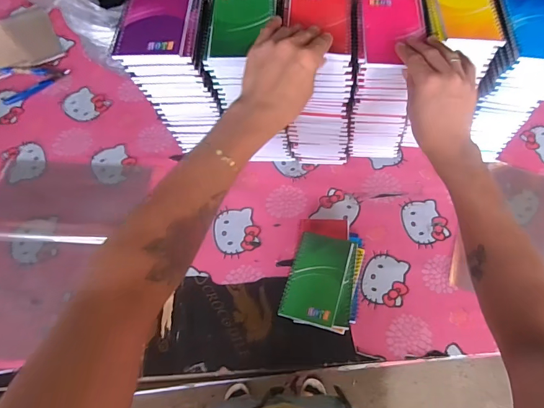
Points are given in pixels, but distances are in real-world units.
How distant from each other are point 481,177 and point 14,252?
70.2 centimetres

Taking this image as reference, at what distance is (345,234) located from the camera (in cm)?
58.9

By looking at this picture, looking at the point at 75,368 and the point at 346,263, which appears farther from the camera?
the point at 346,263

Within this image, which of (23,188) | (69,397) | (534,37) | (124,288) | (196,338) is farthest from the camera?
(23,188)

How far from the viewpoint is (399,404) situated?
1.26m

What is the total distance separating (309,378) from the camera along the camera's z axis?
132.5 cm

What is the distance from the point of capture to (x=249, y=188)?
26.46 inches

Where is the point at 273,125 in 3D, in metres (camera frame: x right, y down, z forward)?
(0.004, -0.083, 0.400)

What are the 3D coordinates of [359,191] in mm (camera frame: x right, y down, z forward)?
(158, -23, 644)

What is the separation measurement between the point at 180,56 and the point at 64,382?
0.36 metres

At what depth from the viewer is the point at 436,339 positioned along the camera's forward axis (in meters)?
0.53

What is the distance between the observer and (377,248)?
0.60 m

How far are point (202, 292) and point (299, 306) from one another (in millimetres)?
158

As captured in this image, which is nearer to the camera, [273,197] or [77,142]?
[273,197]

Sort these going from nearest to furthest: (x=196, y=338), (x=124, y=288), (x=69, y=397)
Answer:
(x=69, y=397) → (x=124, y=288) → (x=196, y=338)

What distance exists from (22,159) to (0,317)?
0.28 meters

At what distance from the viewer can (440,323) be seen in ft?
1.77

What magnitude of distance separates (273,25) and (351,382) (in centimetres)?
125.4

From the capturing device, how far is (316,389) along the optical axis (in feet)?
4.30

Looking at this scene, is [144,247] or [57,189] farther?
[57,189]

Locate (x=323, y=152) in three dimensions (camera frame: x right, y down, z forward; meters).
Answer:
(0.093, -0.089, 0.642)

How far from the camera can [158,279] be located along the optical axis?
13.69 inches

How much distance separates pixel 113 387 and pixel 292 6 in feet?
1.53
